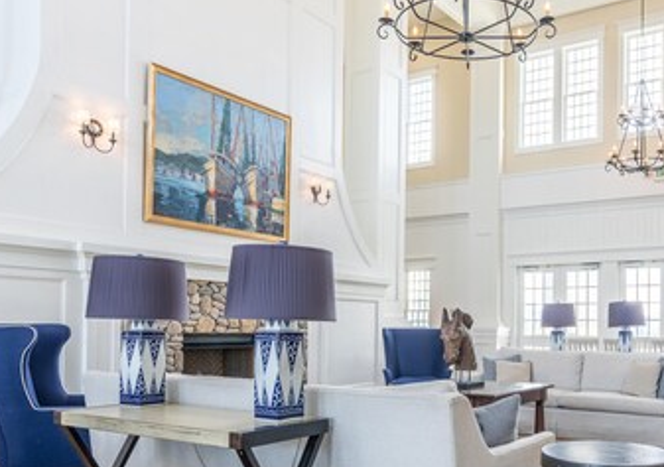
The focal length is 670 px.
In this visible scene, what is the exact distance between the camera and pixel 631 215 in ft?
31.5

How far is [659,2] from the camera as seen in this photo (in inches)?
385

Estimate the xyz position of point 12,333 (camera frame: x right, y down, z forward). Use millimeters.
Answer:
(-1709, 572, 3977)

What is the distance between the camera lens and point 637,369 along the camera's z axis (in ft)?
19.6

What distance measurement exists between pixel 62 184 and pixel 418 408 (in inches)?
162

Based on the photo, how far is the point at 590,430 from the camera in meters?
5.81

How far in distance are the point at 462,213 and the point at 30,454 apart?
8.65 m

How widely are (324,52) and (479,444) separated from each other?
643cm

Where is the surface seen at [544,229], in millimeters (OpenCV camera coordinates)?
(3432, -74, 10511)

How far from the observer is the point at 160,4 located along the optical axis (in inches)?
257

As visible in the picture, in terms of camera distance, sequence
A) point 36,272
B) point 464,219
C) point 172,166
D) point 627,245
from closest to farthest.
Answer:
point 36,272
point 172,166
point 627,245
point 464,219

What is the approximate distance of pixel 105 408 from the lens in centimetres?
310

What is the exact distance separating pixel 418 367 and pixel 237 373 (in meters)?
1.95

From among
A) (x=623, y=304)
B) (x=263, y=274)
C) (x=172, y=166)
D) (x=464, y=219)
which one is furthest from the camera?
(x=464, y=219)

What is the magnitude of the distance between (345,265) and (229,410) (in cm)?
533

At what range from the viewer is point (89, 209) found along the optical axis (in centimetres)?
580

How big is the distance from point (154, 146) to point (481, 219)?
249 inches

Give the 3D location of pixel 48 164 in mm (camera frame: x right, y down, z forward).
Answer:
(-2071, -478, 5573)

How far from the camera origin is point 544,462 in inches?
95.1

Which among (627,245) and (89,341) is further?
(627,245)

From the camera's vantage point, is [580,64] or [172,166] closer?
[172,166]

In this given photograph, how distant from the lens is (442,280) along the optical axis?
38.0 ft
